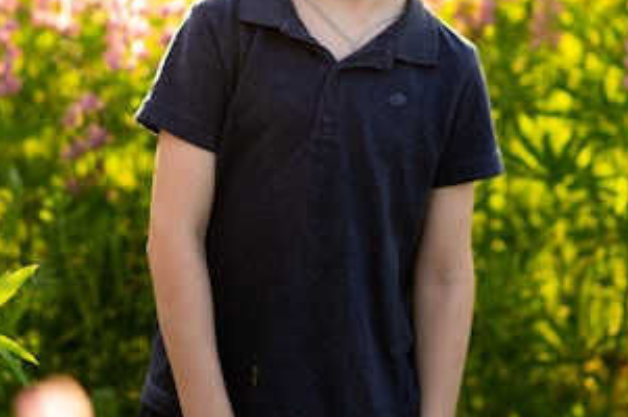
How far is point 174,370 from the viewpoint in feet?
8.73

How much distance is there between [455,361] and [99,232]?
1.14 metres

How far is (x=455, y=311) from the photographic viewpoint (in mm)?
2868

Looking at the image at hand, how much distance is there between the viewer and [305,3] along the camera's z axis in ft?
9.07

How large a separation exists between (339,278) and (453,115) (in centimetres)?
33

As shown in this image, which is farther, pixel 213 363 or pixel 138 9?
pixel 138 9

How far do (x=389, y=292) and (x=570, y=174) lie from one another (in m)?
1.15

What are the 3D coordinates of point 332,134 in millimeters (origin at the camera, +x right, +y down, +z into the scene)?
(28, -110, 2701)

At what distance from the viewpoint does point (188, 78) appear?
2693 mm

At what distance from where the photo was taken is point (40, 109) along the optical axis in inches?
157

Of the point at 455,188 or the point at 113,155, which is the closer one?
the point at 455,188

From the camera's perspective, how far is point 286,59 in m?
2.71

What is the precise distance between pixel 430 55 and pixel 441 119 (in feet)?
0.34

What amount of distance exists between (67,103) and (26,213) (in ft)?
0.89

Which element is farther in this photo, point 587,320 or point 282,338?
point 587,320

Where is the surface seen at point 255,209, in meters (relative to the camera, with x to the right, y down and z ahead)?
(-0.09, 0.00, 2.73)

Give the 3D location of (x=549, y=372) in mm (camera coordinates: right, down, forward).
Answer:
(528, 367, 4122)

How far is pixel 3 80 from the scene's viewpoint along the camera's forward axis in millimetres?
3942

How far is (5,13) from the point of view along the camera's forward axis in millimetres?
4064

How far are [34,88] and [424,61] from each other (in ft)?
4.76

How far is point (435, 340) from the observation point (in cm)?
287
